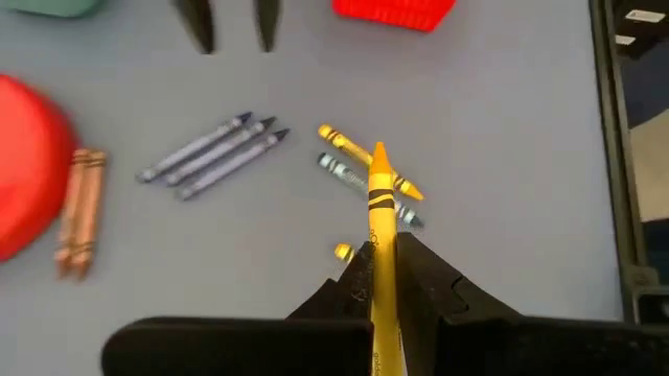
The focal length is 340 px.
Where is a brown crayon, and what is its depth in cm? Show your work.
Position in the image: (79, 157)
Opposite edges: (59, 277), (81, 148)
Size in the image = √((81 - 59)² + (277 - 148)²) = 131 px
Physical size ≈ 8.9 cm
Depth = focal length × physical size / size in the image = 340 × 8.9 / 131 = 23.1 cm
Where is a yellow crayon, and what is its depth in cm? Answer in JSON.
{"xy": [330, 135], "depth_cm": 25.4}
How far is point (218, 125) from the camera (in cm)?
25.8
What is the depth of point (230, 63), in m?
0.275
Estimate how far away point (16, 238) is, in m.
0.215
